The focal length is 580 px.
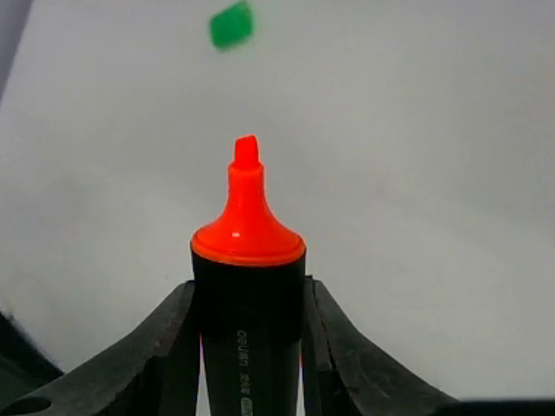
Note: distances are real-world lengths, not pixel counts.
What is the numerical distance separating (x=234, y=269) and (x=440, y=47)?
0.24 meters

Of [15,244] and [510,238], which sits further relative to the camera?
[15,244]

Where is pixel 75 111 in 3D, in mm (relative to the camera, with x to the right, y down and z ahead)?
(-187, -89, 534)

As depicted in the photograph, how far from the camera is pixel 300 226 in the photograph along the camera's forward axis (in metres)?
0.36

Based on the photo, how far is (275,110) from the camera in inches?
15.36

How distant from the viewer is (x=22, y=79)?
0.60m

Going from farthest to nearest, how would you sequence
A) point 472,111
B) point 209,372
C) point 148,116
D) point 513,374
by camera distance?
point 148,116
point 472,111
point 513,374
point 209,372

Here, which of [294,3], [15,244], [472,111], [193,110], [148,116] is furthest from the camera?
[15,244]

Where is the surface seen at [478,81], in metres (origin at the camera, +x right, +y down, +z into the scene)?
(0.107, -0.068, 0.309)

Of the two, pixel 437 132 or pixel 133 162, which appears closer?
pixel 437 132

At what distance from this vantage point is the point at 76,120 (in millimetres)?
531

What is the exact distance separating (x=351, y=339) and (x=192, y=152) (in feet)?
1.14

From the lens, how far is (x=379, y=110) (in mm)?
342

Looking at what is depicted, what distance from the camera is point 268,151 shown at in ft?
1.27

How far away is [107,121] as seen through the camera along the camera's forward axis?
1.646 feet

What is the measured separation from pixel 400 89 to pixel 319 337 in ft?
0.85

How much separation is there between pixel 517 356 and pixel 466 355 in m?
0.03

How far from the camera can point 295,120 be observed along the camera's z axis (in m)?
0.38

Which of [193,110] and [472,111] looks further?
[193,110]

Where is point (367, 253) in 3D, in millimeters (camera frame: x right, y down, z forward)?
(52, 26, 333)

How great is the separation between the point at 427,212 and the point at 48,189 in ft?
1.23

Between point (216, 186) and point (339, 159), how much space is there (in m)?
0.10

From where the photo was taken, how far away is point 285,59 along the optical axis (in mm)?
391
